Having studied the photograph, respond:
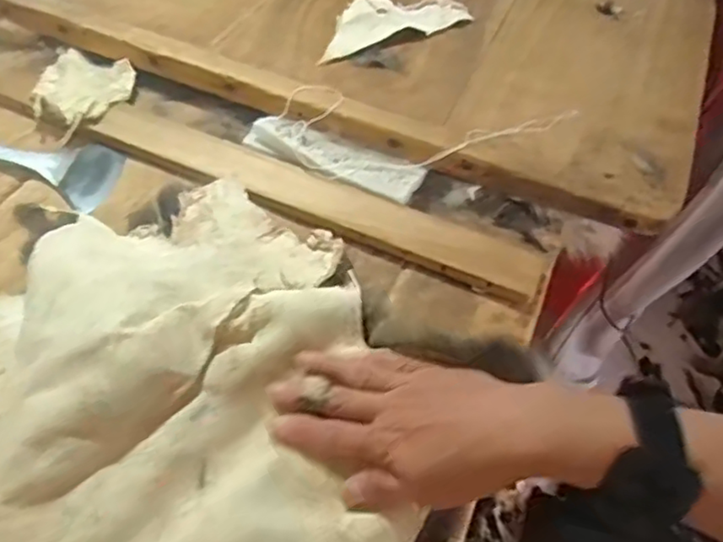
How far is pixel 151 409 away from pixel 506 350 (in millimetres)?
208

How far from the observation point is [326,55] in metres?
0.603

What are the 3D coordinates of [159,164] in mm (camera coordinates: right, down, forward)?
(-173, -89, 546)

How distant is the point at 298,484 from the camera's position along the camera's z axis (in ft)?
1.202

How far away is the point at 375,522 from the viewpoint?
35.5cm

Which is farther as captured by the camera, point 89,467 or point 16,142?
point 16,142

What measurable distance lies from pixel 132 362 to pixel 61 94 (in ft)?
0.992

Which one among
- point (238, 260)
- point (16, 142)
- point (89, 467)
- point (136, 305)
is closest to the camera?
point (89, 467)

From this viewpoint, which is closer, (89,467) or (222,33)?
(89,467)

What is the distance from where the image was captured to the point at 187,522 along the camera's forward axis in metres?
0.346

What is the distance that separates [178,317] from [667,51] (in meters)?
0.548

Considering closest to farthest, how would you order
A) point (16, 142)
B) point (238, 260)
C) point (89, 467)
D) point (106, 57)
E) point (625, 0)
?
point (89, 467), point (238, 260), point (16, 142), point (106, 57), point (625, 0)

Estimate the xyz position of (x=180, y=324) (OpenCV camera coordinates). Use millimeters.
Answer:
(-114, 34, 398)

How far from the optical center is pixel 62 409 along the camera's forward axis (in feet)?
1.166

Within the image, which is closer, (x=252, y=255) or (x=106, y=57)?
(x=252, y=255)

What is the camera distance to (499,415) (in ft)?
1.043

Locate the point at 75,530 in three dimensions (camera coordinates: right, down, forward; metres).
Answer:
(-0.155, 0.140, 0.335)

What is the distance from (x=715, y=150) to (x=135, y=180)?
0.727 meters

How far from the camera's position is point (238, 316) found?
406mm

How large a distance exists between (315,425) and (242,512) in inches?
2.48

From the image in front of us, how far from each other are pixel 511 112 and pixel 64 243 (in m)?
0.387

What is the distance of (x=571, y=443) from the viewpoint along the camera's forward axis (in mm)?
300

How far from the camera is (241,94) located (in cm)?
58.1
